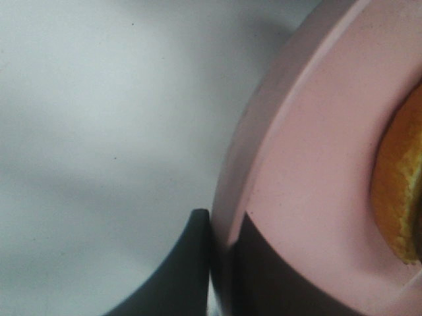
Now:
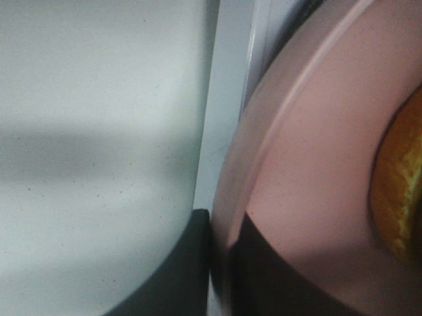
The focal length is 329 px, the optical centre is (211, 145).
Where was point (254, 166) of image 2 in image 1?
moved
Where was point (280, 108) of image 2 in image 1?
moved
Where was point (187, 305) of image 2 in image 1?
on the gripper
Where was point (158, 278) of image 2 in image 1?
on the gripper
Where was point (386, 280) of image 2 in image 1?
out of view
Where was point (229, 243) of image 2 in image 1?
on the gripper
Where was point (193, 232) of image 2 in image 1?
on the gripper
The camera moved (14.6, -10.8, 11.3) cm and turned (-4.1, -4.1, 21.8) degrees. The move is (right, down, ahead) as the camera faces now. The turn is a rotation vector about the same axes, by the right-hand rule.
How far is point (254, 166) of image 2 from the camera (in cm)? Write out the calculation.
Same point in image 1: it moved, so can't triangulate
Depth by eye ≈ 8.3 cm
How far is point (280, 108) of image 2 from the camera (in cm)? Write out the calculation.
Same point in image 1: it moved, so can't triangulate
Depth by eye ≈ 7.9 cm
